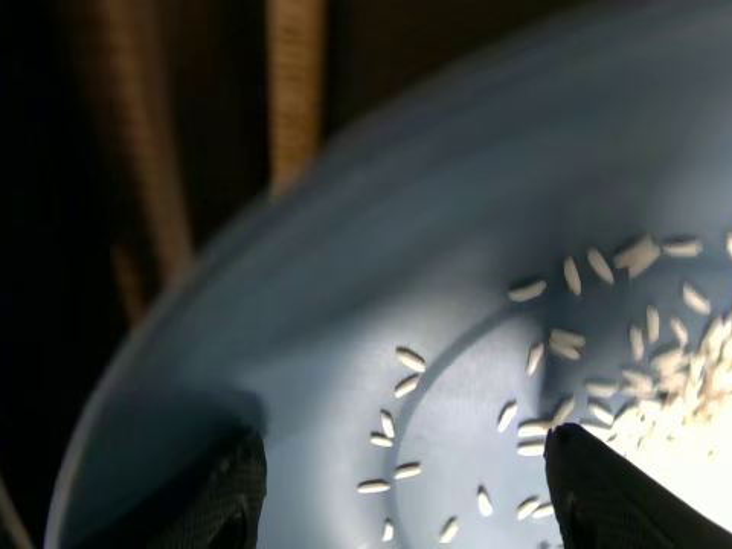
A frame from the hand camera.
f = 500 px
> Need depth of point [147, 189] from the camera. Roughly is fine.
It's roughly 100 millimeters from the lens.
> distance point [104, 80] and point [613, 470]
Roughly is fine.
It comes to 107 millimeters.
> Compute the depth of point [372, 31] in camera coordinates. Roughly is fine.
It's about 80 millimeters away.
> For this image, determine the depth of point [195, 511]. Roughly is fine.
It's about 69 millimeters away.
